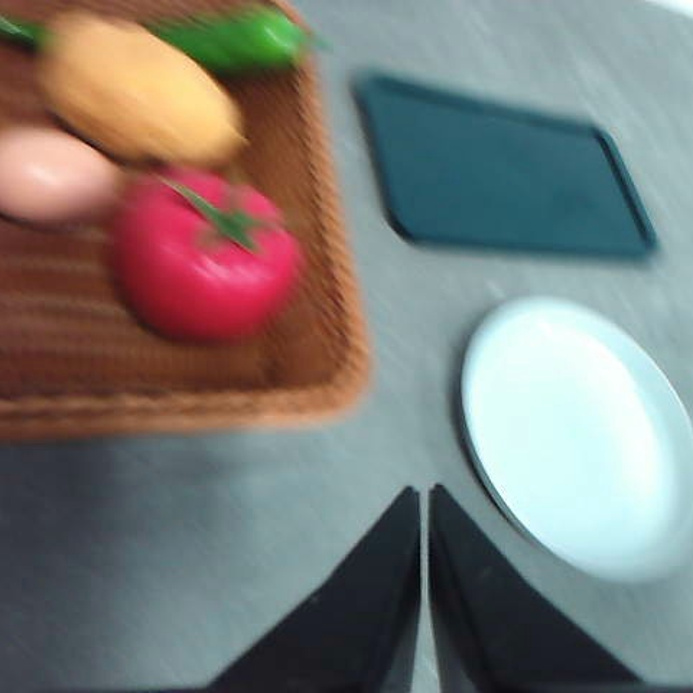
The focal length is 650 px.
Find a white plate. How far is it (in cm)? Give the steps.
Position in the image: (585, 448)
Opposite edges: (494, 310), (668, 571)
Span in pixels = √((668 − 494)² + (571 − 310)²) = 314 px
Physical span ≈ 20.0 cm
Distance = focal length × physical span / span in pixels = 650 × 20.0 / 314 = 41.4 cm
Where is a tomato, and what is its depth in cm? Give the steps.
Position in the image: (207, 260)
Opposite edges: (207, 172), (207, 340)
Span in pixels = 340 − 172 = 168 px
Physical span ≈ 7.7 cm
Distance = focal length × physical span / span in pixels = 650 × 7.7 / 168 = 29.8 cm
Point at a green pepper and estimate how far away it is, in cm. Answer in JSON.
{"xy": [256, 36], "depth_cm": 37.3}
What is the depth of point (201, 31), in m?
0.375
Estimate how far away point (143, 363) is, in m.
0.318
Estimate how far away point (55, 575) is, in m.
0.268
